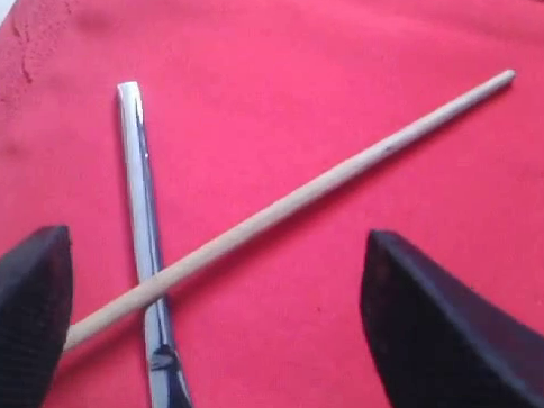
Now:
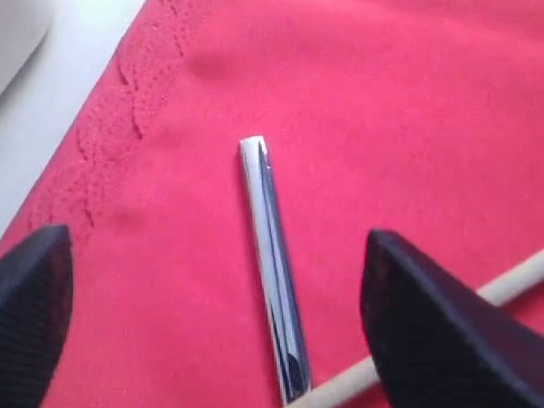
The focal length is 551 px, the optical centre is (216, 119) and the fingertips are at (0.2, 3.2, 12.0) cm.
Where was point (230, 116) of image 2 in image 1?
[110, 64]
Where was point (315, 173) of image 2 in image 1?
[179, 111]
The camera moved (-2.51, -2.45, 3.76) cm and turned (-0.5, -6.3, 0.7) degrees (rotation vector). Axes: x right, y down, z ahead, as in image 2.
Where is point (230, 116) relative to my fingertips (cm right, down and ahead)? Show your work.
Same point in image 1: (110, 64)
Lens distortion: small
Corrected for the turn = (110, 64) rotated by (0.5, 6.3, -0.7) degrees = (171, 61)
Disparity in x = 171 − 230 = -59 px
Pixels from centre = 171 − 216 = -45 px
Depth = (focal length × move right − pixels from centre × move ahead) / disparity = (551 × (-2.51) − (-45) × 3.76) / (-59) = (-1383.01 − (-169.2)) / (-59) = -1213.81 / (-59) = 20.6 cm
Right of the camera = (x − centre x) × depth / focal length = (230 − 216) × 20.6 / 551 = 0.5 cm
Down from the camera = (y − centre y) × depth / focal length = (116 − 119) × 20.6 / 551 = -0.1 cm
From the fingertips = (right, down, depth) − fingertips = (0.5, -0.1, 20.6) − (0.2, 3.2, 12.0) = (0.3, -3.3, 8.6) cm
If I closed now, would that point be between the fingertips? no
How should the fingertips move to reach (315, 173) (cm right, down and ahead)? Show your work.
Same point in image 1: (179, 111)
Lens distortion: small
Corrected for the turn = (179, 111) rotated by (0.5, 6.3, -0.7) degrees = (240, 106)
Disparity in x = 240 − 315 = -75 px
Pixels from centre = 240 − 216 = 24 px
Depth = (focal length × move right − pixels from centre × move ahead) / disparity = (551 × (-2.51) − 24 × 3.76) / (-75) = (-1383.01 − 90.24) / (-75) = -1473.25 / (-75) = 19.6 cm
Right of the camera = (x − centre x) × depth / focal length = (315 − 216) × 19.6 / 551 = 3.5 cm
Down from the camera = (y − centre y) × depth / focal length = (173 − 119) × 19.6 / 551 = 1.9 cm
From the fingertips = (right, down, depth) − fingertips = (3.5, 1.9, 19.6) − (0.2, 3.2, 12.0) = (3.3, -1.3, 7.6) cm
If I closed now, would that point be between the fingertips? no
